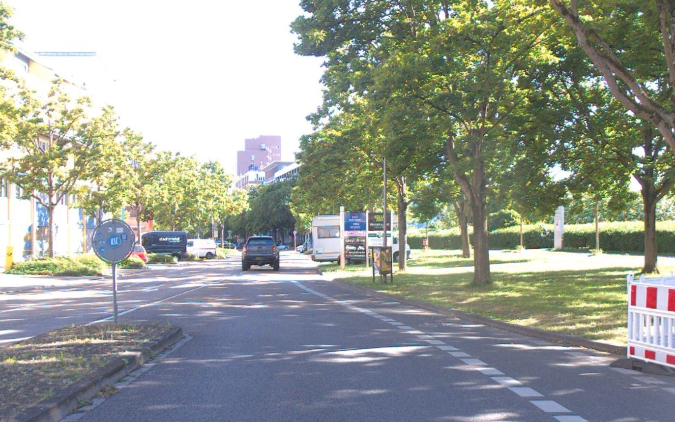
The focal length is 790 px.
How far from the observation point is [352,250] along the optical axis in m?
41.6

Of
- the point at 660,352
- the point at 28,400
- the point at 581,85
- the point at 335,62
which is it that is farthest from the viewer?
the point at 581,85

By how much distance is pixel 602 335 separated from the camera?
12.4 metres

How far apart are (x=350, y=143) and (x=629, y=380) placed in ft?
82.8

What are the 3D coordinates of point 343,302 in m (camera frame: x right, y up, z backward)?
(0.16, -2.30, -20.97)

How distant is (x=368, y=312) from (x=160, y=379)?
925 cm

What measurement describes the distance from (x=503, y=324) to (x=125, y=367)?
8048mm

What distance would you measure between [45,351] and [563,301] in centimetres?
1239

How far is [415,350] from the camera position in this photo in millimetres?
11371

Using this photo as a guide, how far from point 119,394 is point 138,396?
235 millimetres

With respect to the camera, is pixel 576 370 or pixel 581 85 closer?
pixel 576 370

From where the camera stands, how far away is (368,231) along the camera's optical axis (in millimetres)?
41328

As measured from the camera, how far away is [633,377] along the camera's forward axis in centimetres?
911

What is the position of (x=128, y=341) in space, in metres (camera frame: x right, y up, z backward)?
(-2.86, -1.69, -10.87)

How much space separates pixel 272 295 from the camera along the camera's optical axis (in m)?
23.8

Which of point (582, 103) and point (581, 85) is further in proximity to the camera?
point (581, 85)

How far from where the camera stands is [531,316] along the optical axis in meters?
15.9

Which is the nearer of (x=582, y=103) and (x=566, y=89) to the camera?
(x=566, y=89)

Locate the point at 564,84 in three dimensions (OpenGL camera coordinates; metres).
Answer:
(8.58, 4.56, -29.92)

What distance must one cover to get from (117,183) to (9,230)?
8551mm

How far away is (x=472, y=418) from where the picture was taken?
692 cm

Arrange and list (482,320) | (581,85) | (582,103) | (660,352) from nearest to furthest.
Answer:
(660,352)
(482,320)
(582,103)
(581,85)

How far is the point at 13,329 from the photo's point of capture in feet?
47.8
